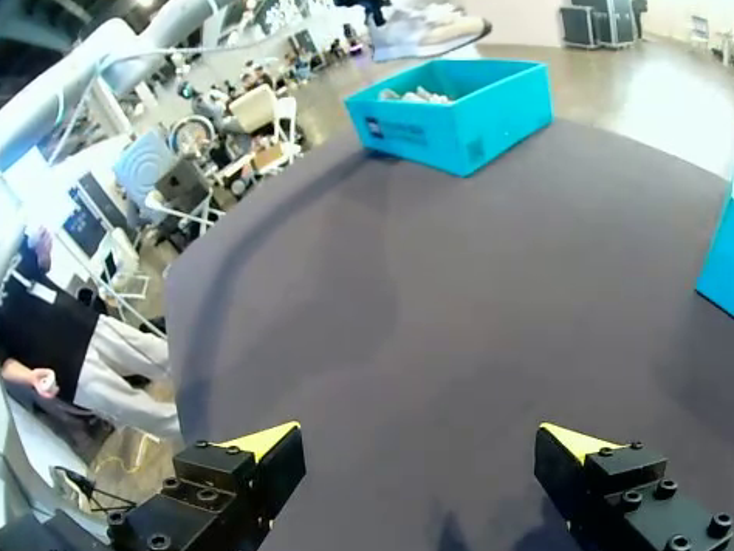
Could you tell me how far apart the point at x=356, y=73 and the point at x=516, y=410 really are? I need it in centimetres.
641.1

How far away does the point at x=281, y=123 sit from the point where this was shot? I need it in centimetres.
243.1

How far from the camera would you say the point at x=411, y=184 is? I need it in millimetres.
586

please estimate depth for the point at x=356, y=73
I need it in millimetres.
5303

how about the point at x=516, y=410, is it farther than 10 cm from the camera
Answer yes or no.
yes

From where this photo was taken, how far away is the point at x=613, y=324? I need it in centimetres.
26.9

